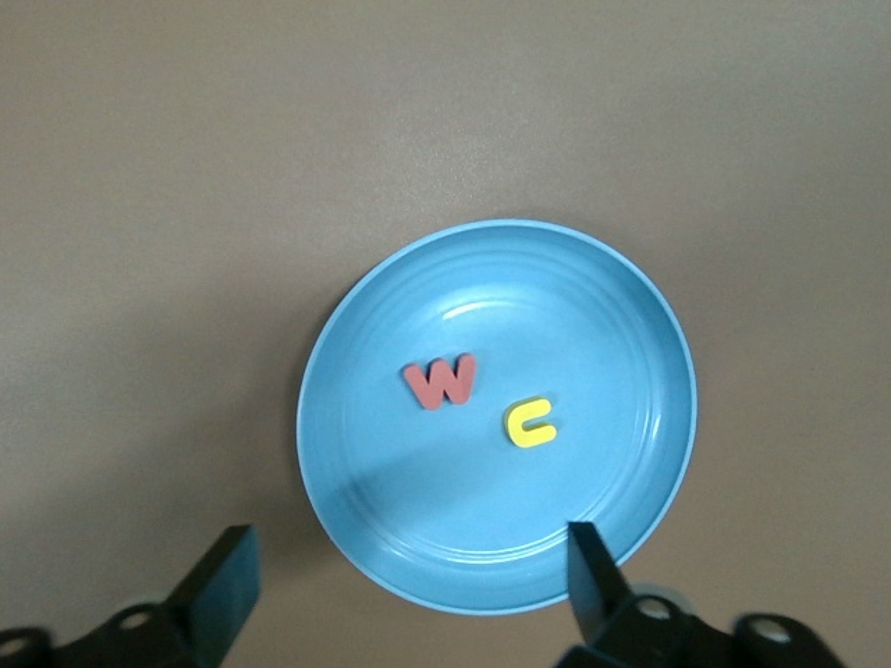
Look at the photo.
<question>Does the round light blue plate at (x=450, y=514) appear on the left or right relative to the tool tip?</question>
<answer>Right</answer>
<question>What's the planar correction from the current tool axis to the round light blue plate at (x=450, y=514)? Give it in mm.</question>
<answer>13 mm to the right and 45 mm down</answer>
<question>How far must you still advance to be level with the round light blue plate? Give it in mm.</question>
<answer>110 mm</answer>
